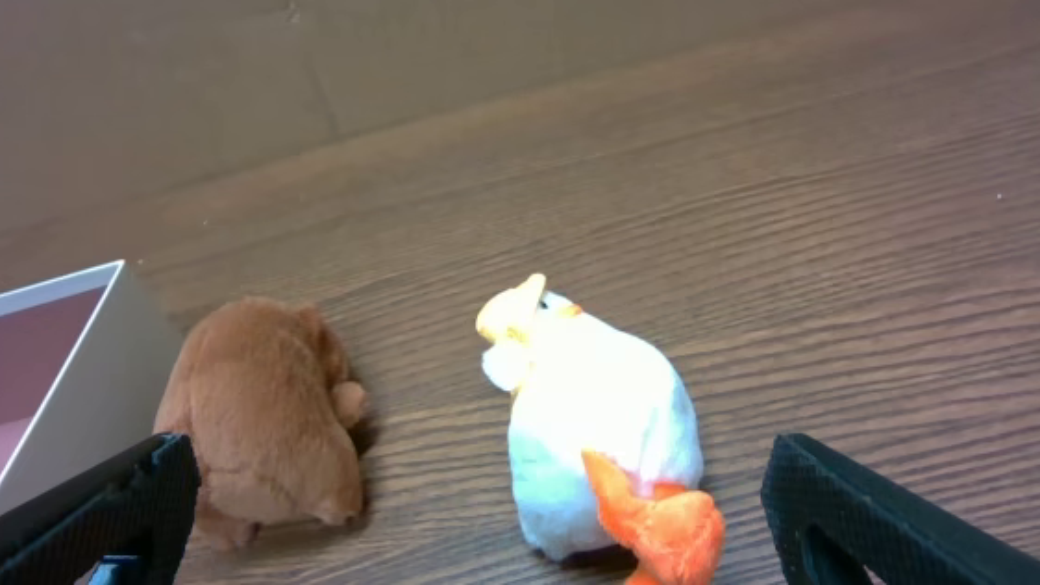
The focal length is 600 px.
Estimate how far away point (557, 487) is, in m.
0.207
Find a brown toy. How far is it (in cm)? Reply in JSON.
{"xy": [265, 402], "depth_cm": 24.8}
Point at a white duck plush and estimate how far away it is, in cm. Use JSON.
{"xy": [591, 380], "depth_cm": 21.3}
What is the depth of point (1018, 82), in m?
0.416
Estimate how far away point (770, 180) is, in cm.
39.8
